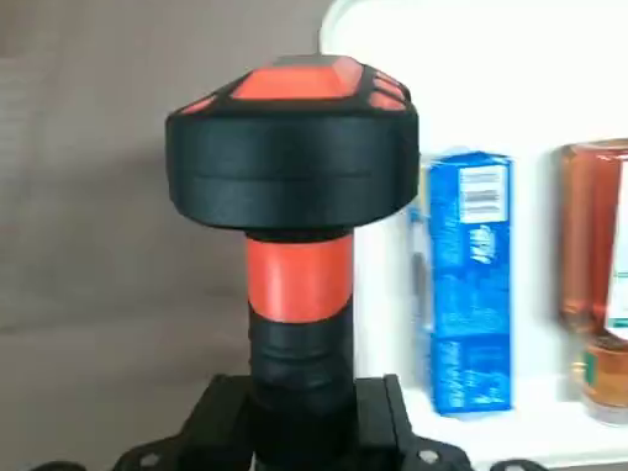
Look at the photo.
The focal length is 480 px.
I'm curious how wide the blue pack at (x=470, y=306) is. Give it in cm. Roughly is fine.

5 cm

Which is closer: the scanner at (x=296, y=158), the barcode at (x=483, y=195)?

the scanner

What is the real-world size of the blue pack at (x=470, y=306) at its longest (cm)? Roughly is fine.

18 cm

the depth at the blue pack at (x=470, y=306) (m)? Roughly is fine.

0.31 m

